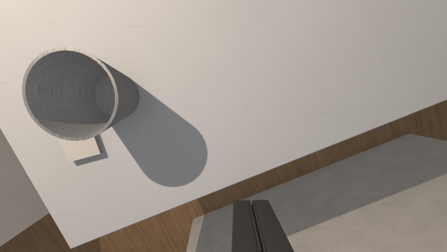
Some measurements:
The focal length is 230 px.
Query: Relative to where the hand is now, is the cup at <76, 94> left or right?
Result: left
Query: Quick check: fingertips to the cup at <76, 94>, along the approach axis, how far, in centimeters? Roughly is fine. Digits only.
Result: 18
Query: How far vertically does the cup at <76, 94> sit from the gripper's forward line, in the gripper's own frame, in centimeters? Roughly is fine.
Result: 6 up
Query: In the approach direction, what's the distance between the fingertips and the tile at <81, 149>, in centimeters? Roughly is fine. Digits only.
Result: 20
